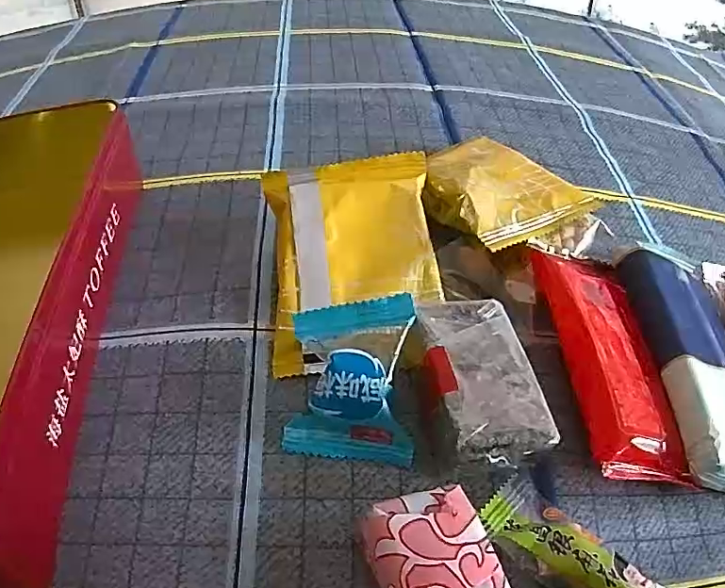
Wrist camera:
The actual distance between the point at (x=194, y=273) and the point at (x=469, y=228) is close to 12 cm.
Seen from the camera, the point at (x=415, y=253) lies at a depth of 24 cm.
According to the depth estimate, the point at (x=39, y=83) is 40 cm from the camera.
